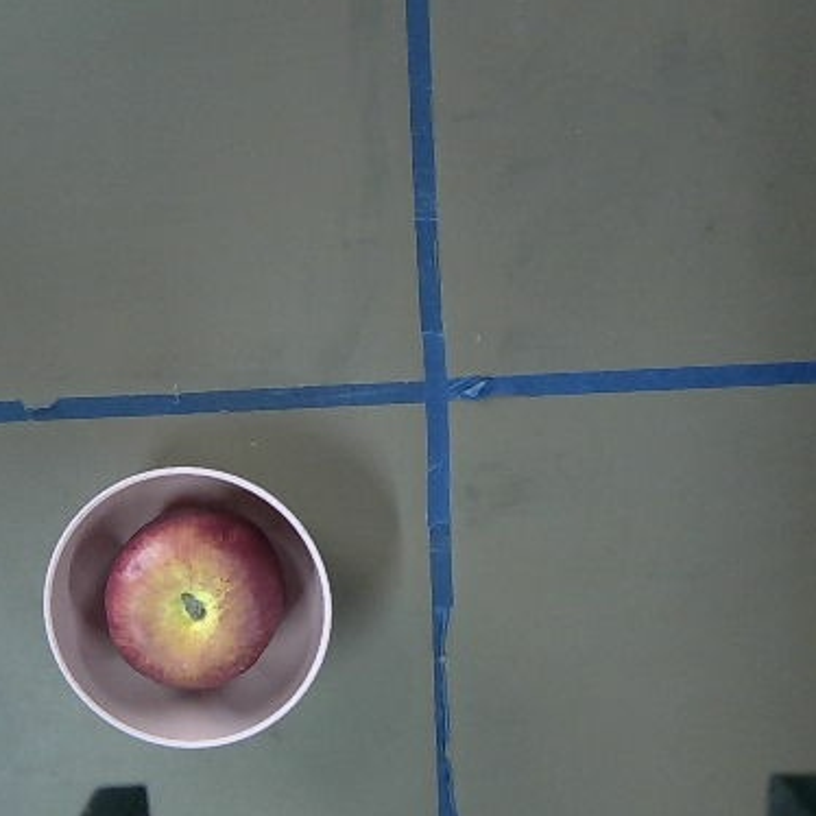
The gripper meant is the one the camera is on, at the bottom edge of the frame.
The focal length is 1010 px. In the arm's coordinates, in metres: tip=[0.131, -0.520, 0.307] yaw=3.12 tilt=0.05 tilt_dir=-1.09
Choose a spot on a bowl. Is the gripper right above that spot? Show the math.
Bowl: at (158, 714)
Spot straight below the gripper: (425, 524)
Offset right in the picture ≈ -0.117 m
Offset up in the picture ≈ -0.075 m
Picture right, in the arm's axes = (cos(yaw), sin(yaw)) = (cos(3.12), sin(3.12)) = (-1.000, 0.022)
Picture up, in the arm's axes = (-sin(yaw), cos(yaw)) = (-0.022, -1.000)
Move = offset right · picture right + offset up · picture up = -0.117 · (-1.000, 0.022) + (-0.075) · (-0.022, -1.000) = (0.119, 0.072) m
New position = tip + move = (0.131, -0.520) + (0.119, 0.072) = (0.250, -0.448) m
Length of the move = √(0.119² + 0.072²) = 0.139 m
Lined up (within 0.02 m)? 0.139 ≥ 0.02, so no
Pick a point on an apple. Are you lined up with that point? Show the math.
Apple: at (195, 590)
Spot straight below the gripper: (425, 524)
Offset right in the picture ≈ -0.093 m
Offset up in the picture ≈ -0.015 m
Picture right, in the arm's axes = (cos(yaw), sin(yaw)) = (cos(3.12), sin(3.12)) = (-1.000, 0.022)
Picture up, in the arm's axes = (-sin(yaw), cos(yaw)) = (-0.022, -1.000)
Move = offset right · picture right + offset up · picture up = -0.093 · (-1.000, 0.022) + (-0.015) · (-0.022, -1.000) = (0.093, 0.013) m
New position = tip + move = (0.131, -0.520) + (0.093, 0.013) = (0.224, -0.507) m
Length of the move = √(0.093² + 0.013²) = 0.094 m
Lined up (within 0.02 m)? 0.094 ≥ 0.02, so no
